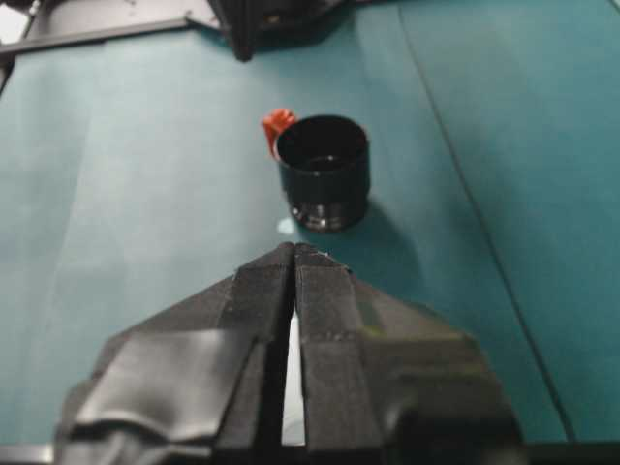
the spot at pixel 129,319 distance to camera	0.457 m.
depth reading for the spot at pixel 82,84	0.723 m.
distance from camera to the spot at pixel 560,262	0.454 m.
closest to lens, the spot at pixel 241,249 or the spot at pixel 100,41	The spot at pixel 241,249.
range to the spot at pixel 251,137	0.608 m.
